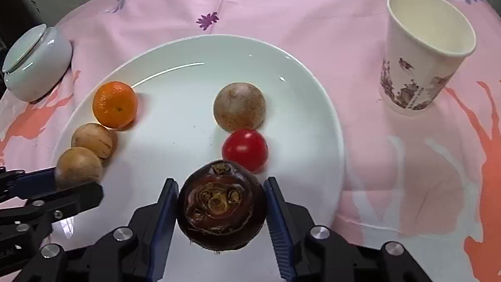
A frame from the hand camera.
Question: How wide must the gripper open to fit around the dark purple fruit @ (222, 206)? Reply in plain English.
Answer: About 39 millimetres across.

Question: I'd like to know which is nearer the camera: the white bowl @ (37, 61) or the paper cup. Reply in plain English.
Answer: The paper cup is the nearer one.

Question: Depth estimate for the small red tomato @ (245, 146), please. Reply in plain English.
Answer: The depth is 170 millimetres.

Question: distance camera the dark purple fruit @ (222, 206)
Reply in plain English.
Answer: Estimated at 103 millimetres.

